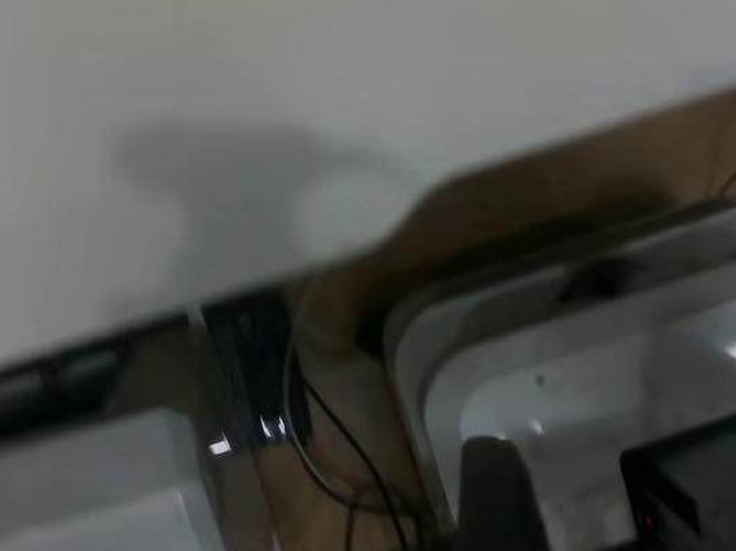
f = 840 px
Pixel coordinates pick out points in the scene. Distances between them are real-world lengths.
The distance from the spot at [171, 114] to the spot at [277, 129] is 5 cm.
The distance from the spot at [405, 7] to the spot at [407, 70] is 3 cm.
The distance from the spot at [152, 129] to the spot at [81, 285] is 8 cm.
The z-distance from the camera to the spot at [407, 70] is 42 cm.
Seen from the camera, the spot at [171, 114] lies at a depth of 41 cm.
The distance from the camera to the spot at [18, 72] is 40 cm.
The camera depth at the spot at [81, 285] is 42 cm.
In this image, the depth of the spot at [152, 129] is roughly 41 cm.
